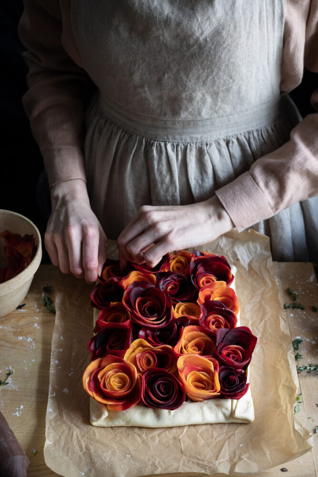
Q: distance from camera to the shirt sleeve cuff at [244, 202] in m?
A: 1.13 metres
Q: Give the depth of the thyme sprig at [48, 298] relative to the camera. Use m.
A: 1.22 metres
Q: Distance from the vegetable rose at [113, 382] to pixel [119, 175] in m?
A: 0.41 metres
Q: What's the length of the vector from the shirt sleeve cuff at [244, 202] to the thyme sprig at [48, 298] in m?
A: 0.39 metres
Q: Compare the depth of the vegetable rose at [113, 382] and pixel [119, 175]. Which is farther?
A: Pixel [119, 175]
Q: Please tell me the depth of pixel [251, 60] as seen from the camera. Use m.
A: 1.08 metres
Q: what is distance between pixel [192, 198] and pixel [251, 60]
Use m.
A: 0.27 metres
